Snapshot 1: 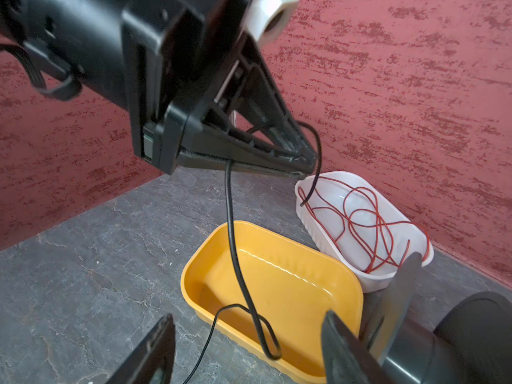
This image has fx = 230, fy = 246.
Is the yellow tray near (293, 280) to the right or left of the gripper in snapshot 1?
Right

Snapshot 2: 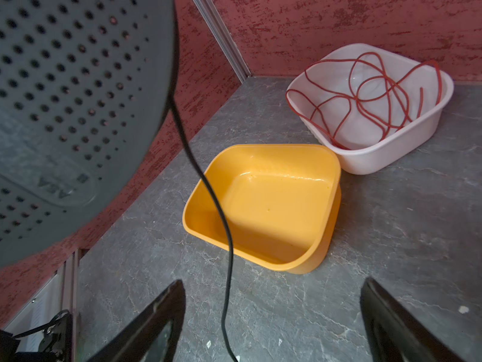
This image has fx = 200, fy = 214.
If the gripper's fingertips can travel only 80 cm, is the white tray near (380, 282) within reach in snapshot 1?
Yep

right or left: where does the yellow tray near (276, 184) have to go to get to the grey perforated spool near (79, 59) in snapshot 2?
Left

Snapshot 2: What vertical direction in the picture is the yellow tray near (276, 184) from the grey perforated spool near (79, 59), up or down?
Down

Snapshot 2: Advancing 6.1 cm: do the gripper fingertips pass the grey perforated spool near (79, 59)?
Yep

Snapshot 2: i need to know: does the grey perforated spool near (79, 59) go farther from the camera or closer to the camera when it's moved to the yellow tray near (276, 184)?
Farther

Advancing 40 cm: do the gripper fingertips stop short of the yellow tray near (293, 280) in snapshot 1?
Nope

